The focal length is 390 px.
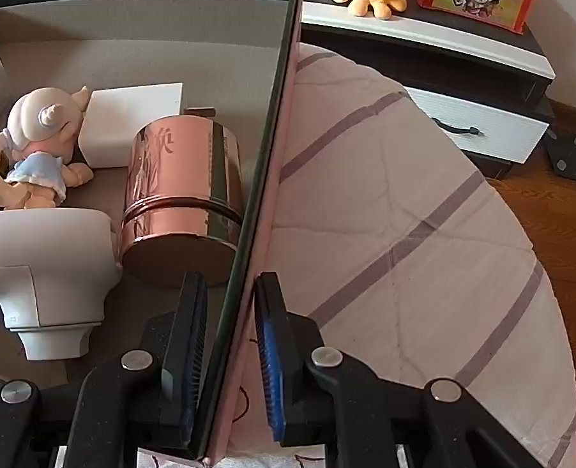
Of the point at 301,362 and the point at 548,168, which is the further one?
the point at 548,168

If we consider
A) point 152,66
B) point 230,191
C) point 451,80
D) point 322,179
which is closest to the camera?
point 230,191

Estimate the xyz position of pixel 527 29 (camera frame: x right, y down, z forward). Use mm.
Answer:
(734, -556, 885)

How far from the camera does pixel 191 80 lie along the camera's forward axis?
216mm

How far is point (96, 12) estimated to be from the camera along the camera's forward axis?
0.696 ft

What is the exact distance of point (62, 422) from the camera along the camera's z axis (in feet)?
0.203

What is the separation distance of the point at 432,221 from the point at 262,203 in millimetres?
92

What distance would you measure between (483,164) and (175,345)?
120.7 centimetres

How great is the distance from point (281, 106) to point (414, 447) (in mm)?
126

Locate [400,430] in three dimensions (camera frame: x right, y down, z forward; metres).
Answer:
(0.024, 0.041, 0.072)

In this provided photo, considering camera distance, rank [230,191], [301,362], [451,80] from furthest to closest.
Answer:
[451,80]
[230,191]
[301,362]

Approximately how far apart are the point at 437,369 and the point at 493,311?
0.124 ft

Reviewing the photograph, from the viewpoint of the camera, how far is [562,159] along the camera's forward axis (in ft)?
3.856

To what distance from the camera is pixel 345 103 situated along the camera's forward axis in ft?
0.692

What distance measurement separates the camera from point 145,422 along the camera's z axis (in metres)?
0.065

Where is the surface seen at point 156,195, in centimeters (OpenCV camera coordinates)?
(-4.3, -1.3, 12.5)

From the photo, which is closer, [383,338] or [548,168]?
[383,338]

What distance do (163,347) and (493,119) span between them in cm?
108.6

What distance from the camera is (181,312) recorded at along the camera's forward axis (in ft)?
0.298

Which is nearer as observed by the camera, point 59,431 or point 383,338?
point 59,431

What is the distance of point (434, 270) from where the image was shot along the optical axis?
164 millimetres

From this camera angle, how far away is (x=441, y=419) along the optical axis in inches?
2.60

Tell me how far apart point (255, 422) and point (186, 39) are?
0.226 meters
